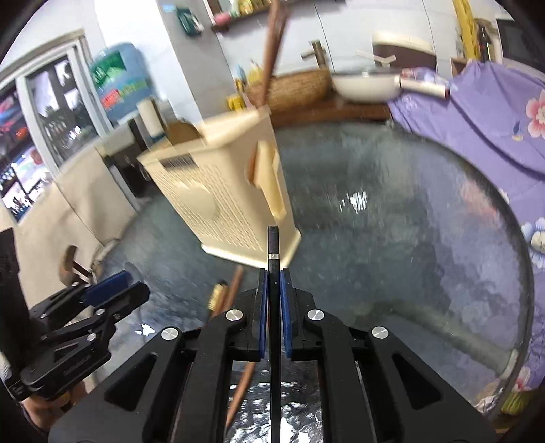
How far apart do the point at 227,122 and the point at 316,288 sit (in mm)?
191

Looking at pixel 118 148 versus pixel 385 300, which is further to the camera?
pixel 118 148

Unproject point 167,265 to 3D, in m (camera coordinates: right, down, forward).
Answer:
(-0.160, 0.070, 0.288)

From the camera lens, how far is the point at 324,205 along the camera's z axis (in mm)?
287

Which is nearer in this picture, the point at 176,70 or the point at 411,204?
the point at 411,204

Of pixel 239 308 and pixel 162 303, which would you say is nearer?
pixel 239 308

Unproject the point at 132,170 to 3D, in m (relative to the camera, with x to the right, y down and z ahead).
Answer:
(-0.725, -0.256, 0.896)

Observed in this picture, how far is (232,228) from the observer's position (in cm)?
20.4

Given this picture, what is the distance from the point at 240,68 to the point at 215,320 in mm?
1301

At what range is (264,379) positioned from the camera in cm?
14.1

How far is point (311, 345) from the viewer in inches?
2.54

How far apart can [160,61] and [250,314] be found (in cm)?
112.0

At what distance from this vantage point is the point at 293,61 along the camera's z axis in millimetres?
887

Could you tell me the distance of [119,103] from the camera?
2.138ft

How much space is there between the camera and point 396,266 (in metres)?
0.184

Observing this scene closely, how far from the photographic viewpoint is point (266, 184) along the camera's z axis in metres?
0.176

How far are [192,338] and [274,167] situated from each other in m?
0.153
